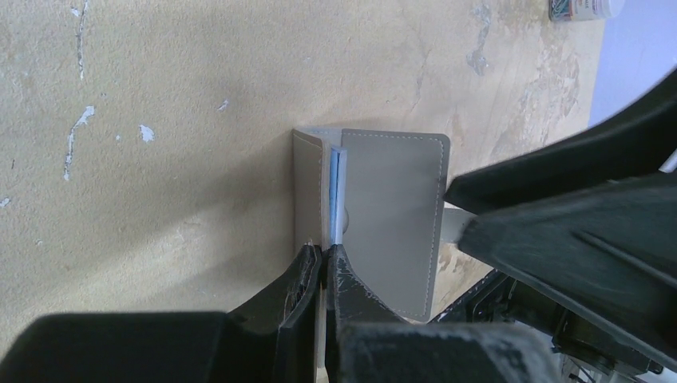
Query: Say the depth of the spot at (290, 17).
Options: 17.8 cm | 27.7 cm
Result: 17.8 cm
Query: What is the depth value of the spot at (440, 303)?
Options: 35.5 cm | 17.6 cm
Result: 35.5 cm
Query: How long would a straight line from the spot at (359, 296) to the spot at (290, 17) be?
Options: 22.1 cm | 7.2 cm | 10.5 cm | 15.2 cm
Result: 15.2 cm
Query: Which of these is closer to the viewer: the spot at (311, 303) or the spot at (488, 160)?
Options: the spot at (311, 303) | the spot at (488, 160)
Result: the spot at (311, 303)
Query: Depth check: which is nearer the camera, the spot at (359, 296) or the spot at (156, 100)?
Options: the spot at (359, 296) | the spot at (156, 100)
Result: the spot at (359, 296)
